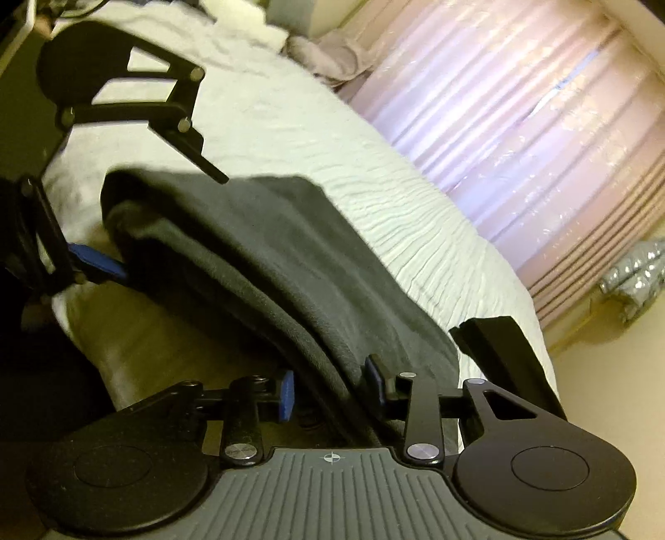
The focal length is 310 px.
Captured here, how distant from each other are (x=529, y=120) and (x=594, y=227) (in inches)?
33.15

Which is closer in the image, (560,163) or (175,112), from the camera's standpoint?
(175,112)

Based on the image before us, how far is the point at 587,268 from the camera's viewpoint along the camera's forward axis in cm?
160.7

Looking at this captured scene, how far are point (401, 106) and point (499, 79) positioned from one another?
748mm

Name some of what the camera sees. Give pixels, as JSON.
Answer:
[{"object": "bed", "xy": [332, 137]}]

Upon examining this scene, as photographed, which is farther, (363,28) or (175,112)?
(363,28)

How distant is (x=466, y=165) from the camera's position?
1.856m

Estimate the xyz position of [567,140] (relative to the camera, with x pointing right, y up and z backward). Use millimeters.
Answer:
(1554, 989, -1423)

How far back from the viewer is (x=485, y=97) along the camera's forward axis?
1.607 m

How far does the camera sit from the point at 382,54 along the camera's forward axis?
177.9 centimetres

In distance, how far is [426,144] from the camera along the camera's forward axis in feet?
6.317

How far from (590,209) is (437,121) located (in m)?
1.225

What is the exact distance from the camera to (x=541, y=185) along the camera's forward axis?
64.53 inches

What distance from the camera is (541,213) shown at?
1.704 m

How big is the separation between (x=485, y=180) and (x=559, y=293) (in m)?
0.953

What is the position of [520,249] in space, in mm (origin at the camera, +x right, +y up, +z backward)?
(1302, 287, -1859)

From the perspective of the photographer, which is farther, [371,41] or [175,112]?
[371,41]

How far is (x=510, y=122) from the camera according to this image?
1.592 m
